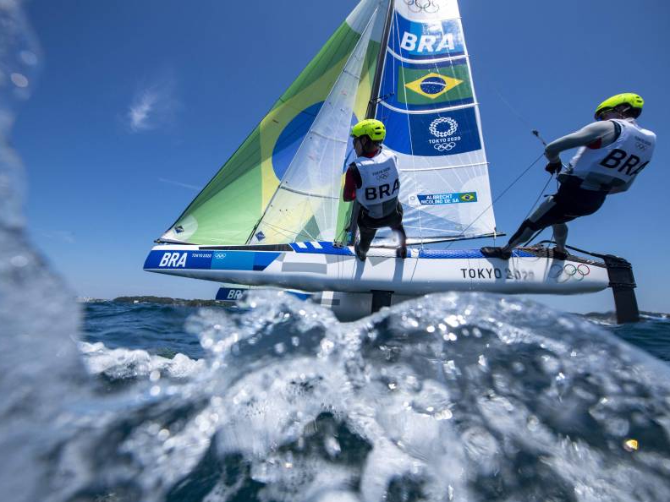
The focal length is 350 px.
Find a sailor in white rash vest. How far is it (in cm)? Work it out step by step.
Position in the image: (588, 171)
Endpoints: (508, 257), (642, 100)
Span in the image = √((642 − 508)² + (257 − 100)²) = 206 px
True span ≈ 187.8 cm
Depth = focal length × true span / span in the image = 350 × 187.8 / 206 = 319.1 cm
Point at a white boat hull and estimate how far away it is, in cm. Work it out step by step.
Position in the image: (381, 269)
Endpoints: (147, 262), (607, 279)
Span in the image = √((607 − 147)² + (279 − 262)²) = 460 px
True span ≈ 557.6 cm
Depth = focal length × true span / span in the image = 350 × 557.6 / 460 = 424.3 cm
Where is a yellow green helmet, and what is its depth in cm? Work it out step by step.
Position in the image: (620, 101)
Endpoints: (595, 110), (642, 100)
Span in the image = √((642 − 595)² + (110 − 100)²) = 48 px
True span ≈ 42.8 cm
Depth = focal length × true span / span in the image = 350 × 42.8 / 48 = 312.1 cm
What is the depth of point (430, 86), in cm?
632.4
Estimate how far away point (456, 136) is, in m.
6.11
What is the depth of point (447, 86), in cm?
629.0
